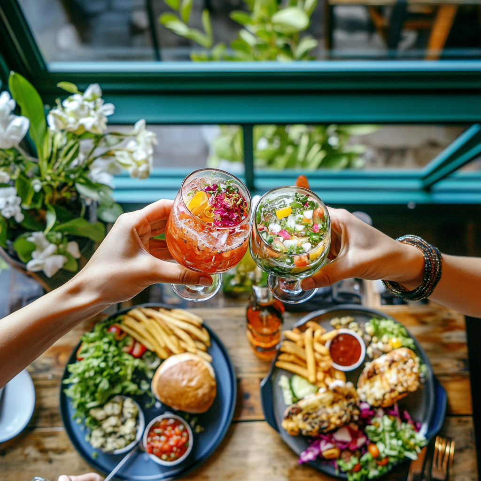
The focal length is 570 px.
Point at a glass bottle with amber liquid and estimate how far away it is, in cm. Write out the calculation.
Location: (264, 322)
Edges: (262, 287), (266, 360)
Apparent span = √((266 − 262)² + (360 − 287)²) = 73 px
Actual span ≈ 10.1 cm
Distance from the camera = focal length × actual span ÷ apparent span = 570 × 10.1 ÷ 73 = 78.9 cm
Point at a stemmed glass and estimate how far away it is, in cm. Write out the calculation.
Location: (208, 227)
Edges: (196, 300), (218, 169)
Apparent span = √((218 − 196)² + (300 − 169)²) = 133 px
Actual span ≈ 13.6 cm
Distance from the camera = focal length × actual span ÷ apparent span = 570 × 13.6 ÷ 133 = 58.3 cm
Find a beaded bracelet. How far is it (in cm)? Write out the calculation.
Location: (428, 271)
Edges: (409, 300), (430, 244)
Apparent span = √((430 − 409)² + (300 − 244)²) = 60 px
Actual span ≈ 7.2 cm
Distance from the camera = focal length × actual span ÷ apparent span = 570 × 7.2 ÷ 60 = 68.4 cm
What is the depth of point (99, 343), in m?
0.771
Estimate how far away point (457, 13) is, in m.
0.833
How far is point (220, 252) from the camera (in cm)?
57.8
